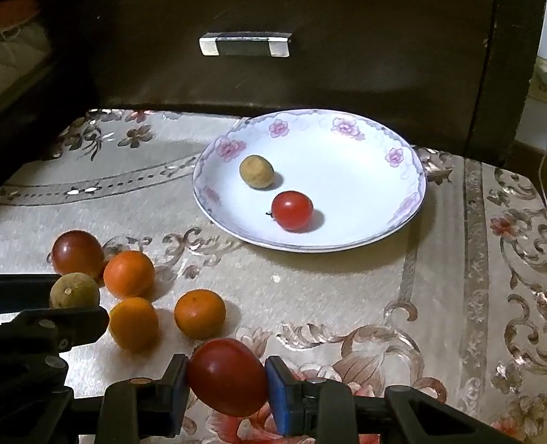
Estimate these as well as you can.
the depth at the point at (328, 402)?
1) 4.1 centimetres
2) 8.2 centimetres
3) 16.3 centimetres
2
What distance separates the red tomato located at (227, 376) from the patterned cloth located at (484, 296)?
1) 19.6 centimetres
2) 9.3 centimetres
1
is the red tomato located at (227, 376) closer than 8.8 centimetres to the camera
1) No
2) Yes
1
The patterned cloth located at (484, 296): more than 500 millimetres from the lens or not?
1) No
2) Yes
1
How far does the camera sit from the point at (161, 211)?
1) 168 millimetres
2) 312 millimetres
2
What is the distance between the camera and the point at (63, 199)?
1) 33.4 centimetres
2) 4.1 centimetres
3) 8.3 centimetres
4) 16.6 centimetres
1
